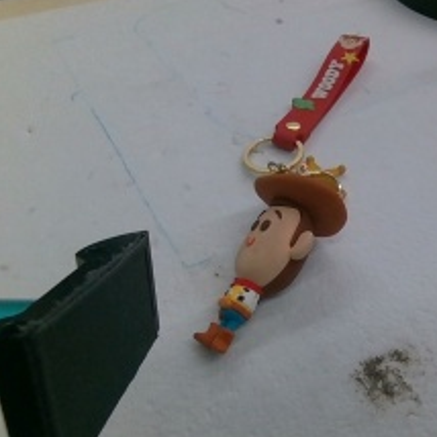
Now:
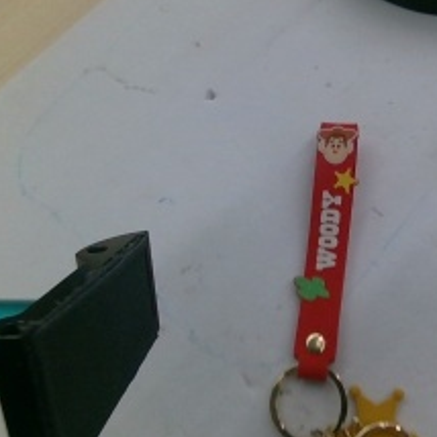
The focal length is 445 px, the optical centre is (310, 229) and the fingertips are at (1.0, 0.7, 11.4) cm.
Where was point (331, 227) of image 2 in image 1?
[331, 79]
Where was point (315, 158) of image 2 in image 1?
[334, 44]
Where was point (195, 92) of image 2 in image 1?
[270, 18]
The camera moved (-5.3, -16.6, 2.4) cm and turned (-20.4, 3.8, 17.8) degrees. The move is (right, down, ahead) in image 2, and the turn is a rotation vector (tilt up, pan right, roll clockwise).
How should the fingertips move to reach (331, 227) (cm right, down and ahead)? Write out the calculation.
In image 1: (331, 79)
Lens distortion: small
Corrected for the turn = (331, 79) rotated by (20.4, -3.8, -17.8) degrees = (217, -124)
Shift in y = -124 − 227 = -351 px
Pixels from centre = -124 − 229 = -353 px
Depth = (focal length × move down − pixels from centre × move ahead) / shift = (445 × (-16.6) − (-353) × 2.4) / (-351) = (-7387 − (-847.2)) / (-351) = -6539.8 / (-351) = 18.6 cm
Right of the camera = (x − centre x) × depth / focal length = (331 − 310) × 18.6 / 445 = 0.9 cm
Down from the camera = (y − centre y) × depth / focal length = (227 − 229) × 18.6 / 445 = -0.1 cm
From the fingertips = (right, down, depth) − fingertips = (0.9, -0.1, 18.6) − (1.0, 0.7, 11.4) = (-0.1, -0.8, 7.2) cm
If I closed now, would that point be between the fingertips? no
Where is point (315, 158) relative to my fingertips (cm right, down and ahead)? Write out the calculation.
In image 1: (334, 44)
Lens distortion: small
Corrected for the turn = (334, 44) rotated by (20.4, -3.8, -17.8) degrees = (205, -177)
Shift in y = -177 − 158 = -335 px
Pixels from centre = -177 − 229 = -406 px
Depth = (focal length × move down − pixels from centre × move ahead) / shift = (445 × (-16.6) − (-406) × 2.4) / (-335) = (-7387 − (-974.4)) / (-335) = -6412.6 / (-335) = 19.1 cm
Right of the camera = (x − centre x) × depth / focal length = (315 − 310) × 19.1 / 445 = 0.2 cm
Down from the camera = (y − centre y) × depth / focal length = (158 − 229) × 19.1 / 445 = -3.0 cm
From the fingertips = (right, down, depth) − fingertips = (0.2, -3.0, 19.1) − (1.0, 0.7, 11.4) = (-0.8, -3.7, 7.7) cm
If I closed now, would that point be between the fingertips? no
